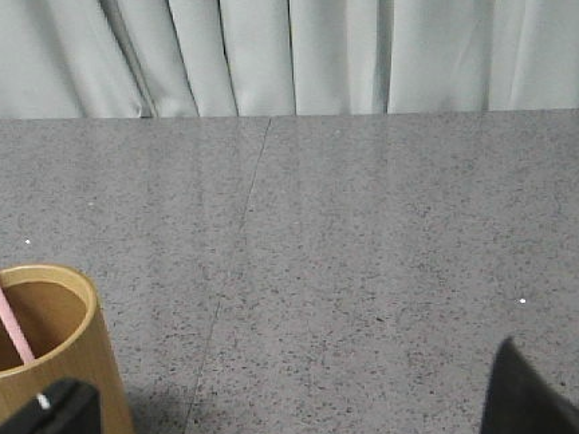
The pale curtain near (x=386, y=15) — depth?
Approx. 74.1 centimeters

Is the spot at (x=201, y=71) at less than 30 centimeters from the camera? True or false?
False

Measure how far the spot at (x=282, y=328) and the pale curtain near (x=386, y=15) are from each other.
Approx. 41.4 centimeters

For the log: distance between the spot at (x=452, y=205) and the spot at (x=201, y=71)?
Approx. 33.9 centimeters

